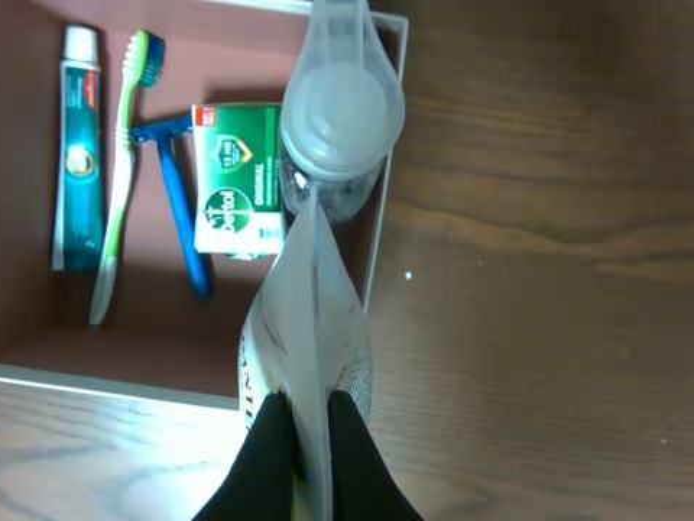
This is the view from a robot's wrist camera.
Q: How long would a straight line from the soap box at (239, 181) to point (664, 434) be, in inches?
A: 13.5 in
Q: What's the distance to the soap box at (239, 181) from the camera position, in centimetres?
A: 26.7 cm
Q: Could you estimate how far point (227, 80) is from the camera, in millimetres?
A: 284 mm
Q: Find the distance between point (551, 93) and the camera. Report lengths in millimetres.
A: 301 mm
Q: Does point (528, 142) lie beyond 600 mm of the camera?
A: no
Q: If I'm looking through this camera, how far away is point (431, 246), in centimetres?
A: 31.3 cm
